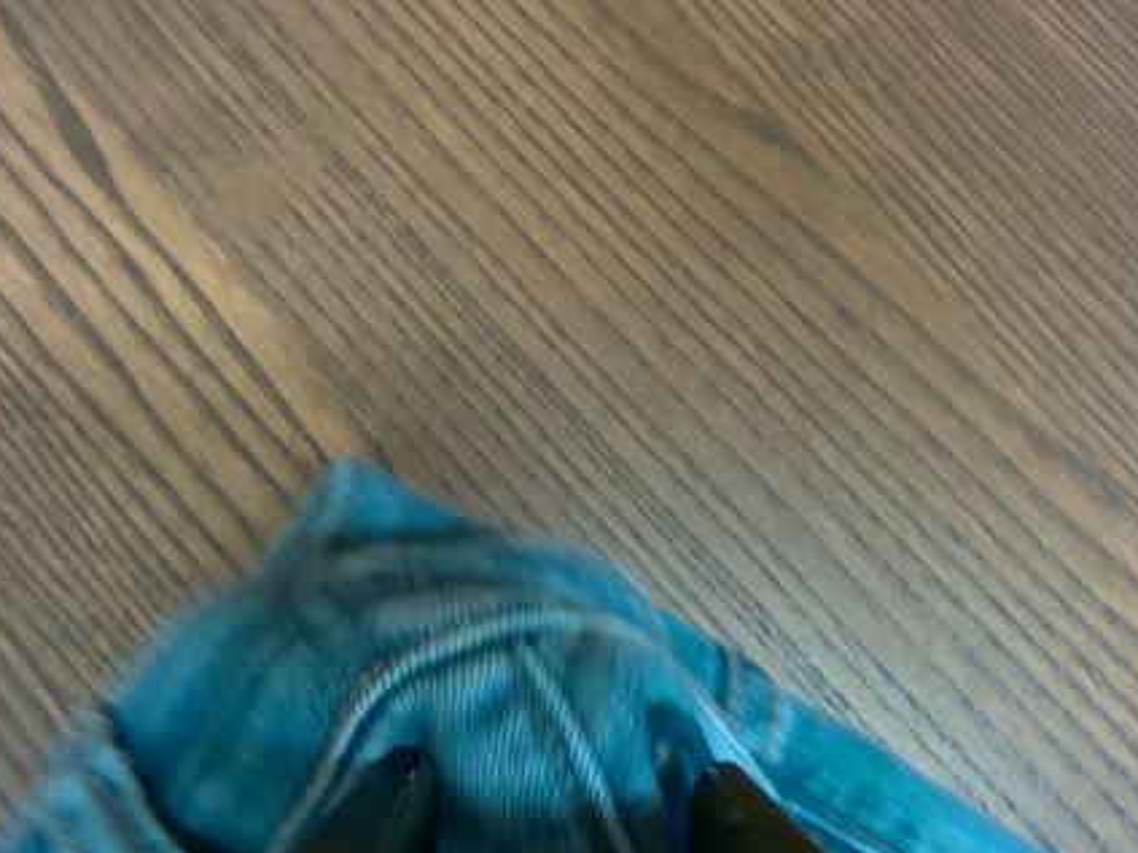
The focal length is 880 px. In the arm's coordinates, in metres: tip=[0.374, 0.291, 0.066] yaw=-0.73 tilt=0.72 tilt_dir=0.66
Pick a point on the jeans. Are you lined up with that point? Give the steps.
Jeans: at (423, 631)
Going straight down, the gripper lands at: (503, 759)
Gap right in the image ≈ -0.016 m
Gap up in the image ≈ 0.024 m
Image right, in the arm's axes = (cos(yaw), sin(yaw)) = (cos(-0.73), sin(-0.73)) = (0.745, -0.667)
Image up, in the arm's axes = (-sin(yaw), cos(yaw)) = (0.667, 0.745)
Move = gap right * image right + gap up * image up = -0.016 * (0.745, -0.667) + 0.024 * (0.667, 0.745) = (0.004, 0.029) m
Goal = tip + move = (0.374, 0.291) + (0.004, 0.029) = (0.378, 0.320) m
Length of the move = sqrt(0.004^2 + 0.029^2) = 0.029 m
Lined up (within 0.02 m)? 0.029 >= 0.02, so no
